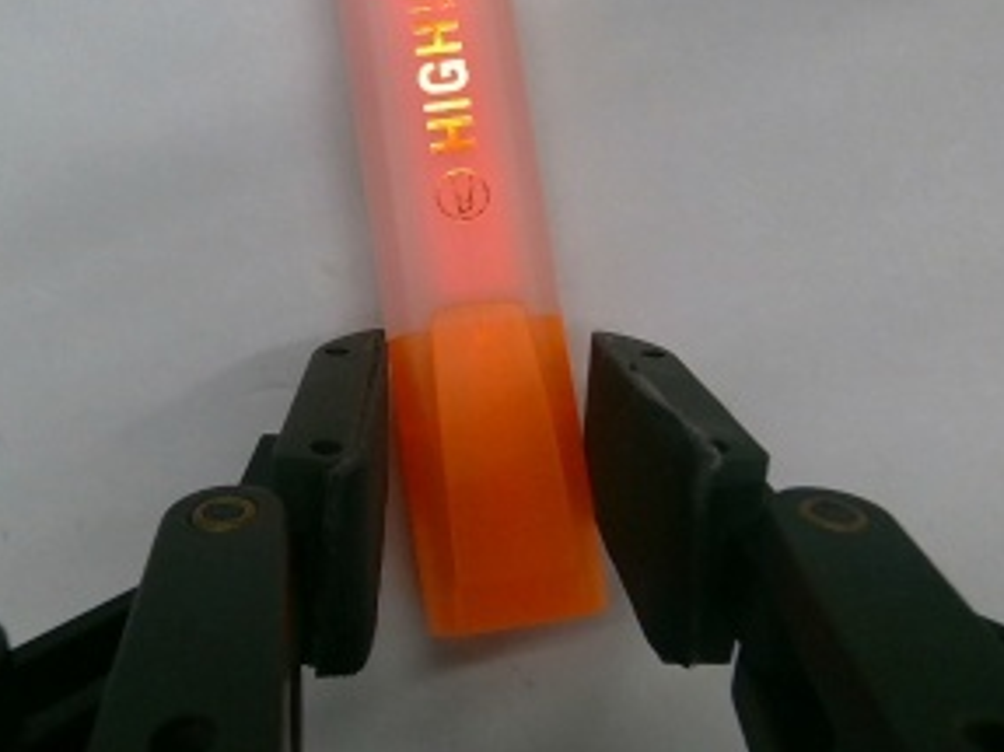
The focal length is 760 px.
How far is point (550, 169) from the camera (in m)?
0.116
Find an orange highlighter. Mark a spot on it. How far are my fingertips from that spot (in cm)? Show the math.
Where the fingertips would meet: pixel (504, 405), depth: about 11.2 cm
Orange highlighter: pixel (481, 365), depth: about 9.3 cm
Ahead = object depth - fingertip depth = 9.3 - 11.2 = -1.9 cm
Right of the fingertips: about -0.4 cm
Down from the fingertips: about -0.5 cm
Distance = sqrt(ahead^2 + right^2 + down^2) = sqrt((-1.9)^2 + (-0.4)^2 + (-0.5)^2) = 2.0 cm
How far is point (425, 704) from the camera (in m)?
0.106
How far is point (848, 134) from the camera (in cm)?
11.9
